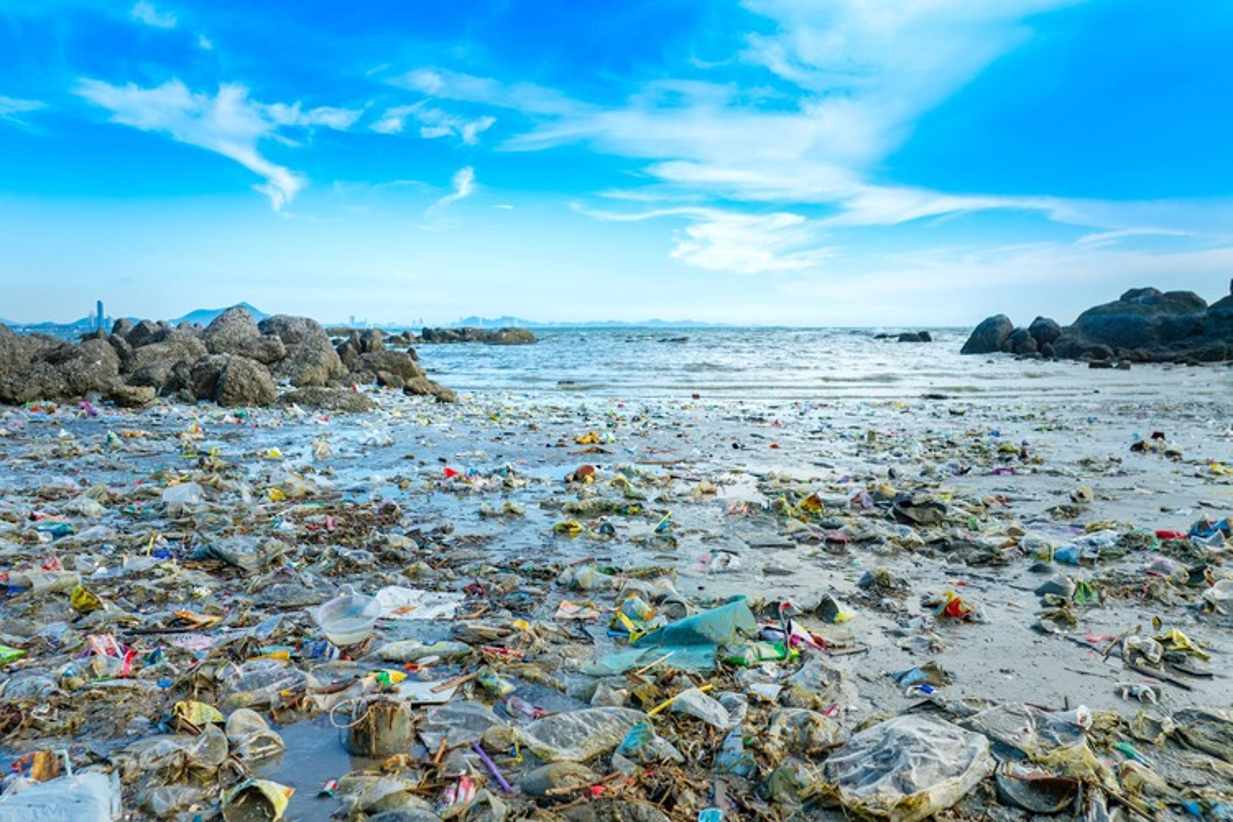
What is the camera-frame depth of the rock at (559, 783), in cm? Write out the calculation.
Edges: (518, 784), (599, 776)
Physical size parallel to the image plane ≈ 24.3 cm
Apparent size = √((599 − 518)² + (784 − 776)²) = 81 px
Focal length ≈ 720 px
Depth = focal length × physical size ÷ apparent size = 720 × 24.3 ÷ 81 = 216.0 cm
